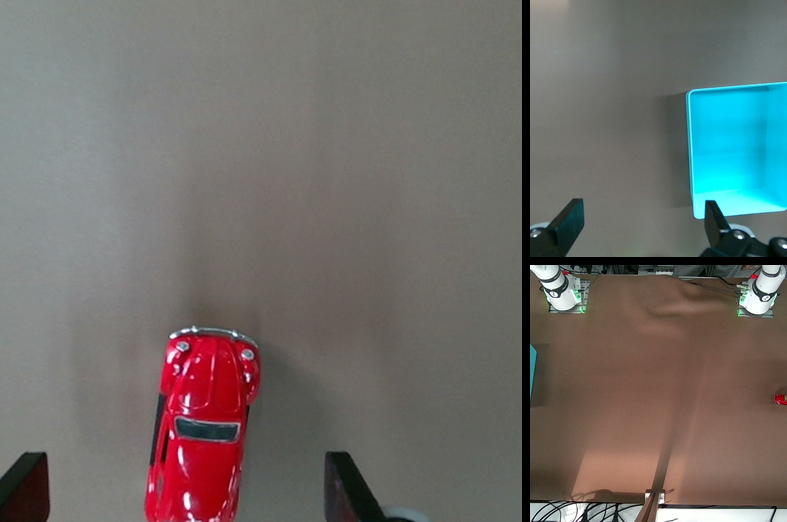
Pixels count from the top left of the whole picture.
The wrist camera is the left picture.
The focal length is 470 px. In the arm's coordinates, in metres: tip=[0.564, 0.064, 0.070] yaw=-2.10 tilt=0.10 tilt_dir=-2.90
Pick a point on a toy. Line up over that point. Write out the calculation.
Toy: pixel (203, 436)
Where the gripper would land: (186, 418)
Gap right in the picture ≈ 0.007 m
Gap up in the picture ≈ -0.008 m
Picture right, in the arm's axes = (cos(yaw), sin(yaw)) = (cos(-2.10), sin(-2.10)) = (-0.505, -0.863)
Picture up, in the arm's axes = (-sin(yaw), cos(yaw)) = (0.863, -0.505)
Move = gap right × picture right + gap up × picture up = 0.007 × (-0.505, -0.863) + (-0.008) × (0.863, -0.505) = (-0.010, -0.002) m
Goal = tip + move = (0.564, 0.064) + (-0.010, -0.002) = (0.554, 0.062) m
Distance to move = √((-0.010)² + (-0.002)²) = 0.010 m
Already lined up (within 0.02 m)? 0.010 < 0.02, so yes
